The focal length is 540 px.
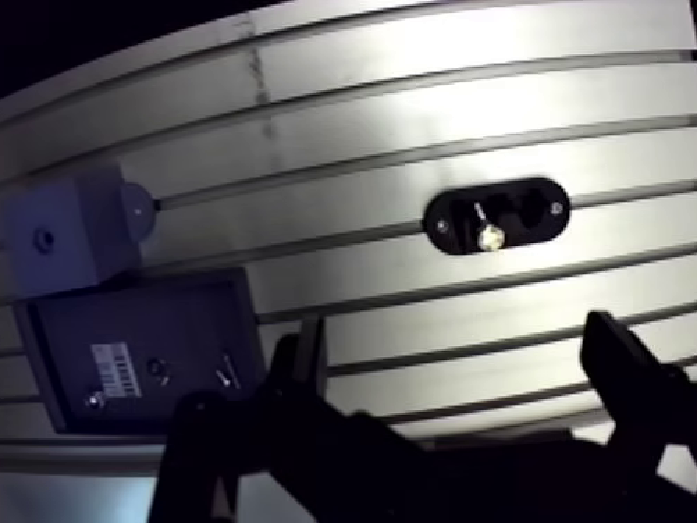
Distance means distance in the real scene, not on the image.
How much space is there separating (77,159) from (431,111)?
0.277 meters

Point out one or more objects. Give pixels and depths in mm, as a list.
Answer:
- black oval holder (529,239): 357 mm
- slotted table (472,113): 348 mm

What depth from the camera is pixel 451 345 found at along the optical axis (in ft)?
1.284

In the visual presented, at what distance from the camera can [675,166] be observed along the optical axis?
342 mm

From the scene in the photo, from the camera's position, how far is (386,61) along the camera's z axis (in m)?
0.344

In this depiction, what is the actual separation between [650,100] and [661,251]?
0.117m

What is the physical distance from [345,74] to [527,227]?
0.158 metres

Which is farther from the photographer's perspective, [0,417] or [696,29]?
[0,417]

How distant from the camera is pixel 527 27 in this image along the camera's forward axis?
32.9 centimetres

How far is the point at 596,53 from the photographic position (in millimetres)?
328

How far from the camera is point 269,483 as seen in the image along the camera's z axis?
42.7 cm

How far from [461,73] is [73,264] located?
29.5 cm

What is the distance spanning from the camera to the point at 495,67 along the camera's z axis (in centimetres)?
34.4

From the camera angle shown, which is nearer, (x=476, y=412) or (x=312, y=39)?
(x=312, y=39)

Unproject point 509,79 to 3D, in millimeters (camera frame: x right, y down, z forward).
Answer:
(110, -125, 340)

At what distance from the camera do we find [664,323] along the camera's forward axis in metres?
0.373

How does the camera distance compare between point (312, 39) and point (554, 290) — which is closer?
point (312, 39)

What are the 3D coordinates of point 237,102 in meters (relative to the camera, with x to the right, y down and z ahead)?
(-0.079, -0.112, 0.359)
